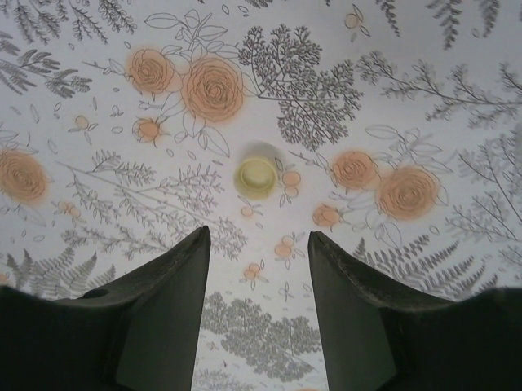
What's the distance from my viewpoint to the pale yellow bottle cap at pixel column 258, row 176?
22.5 cm.
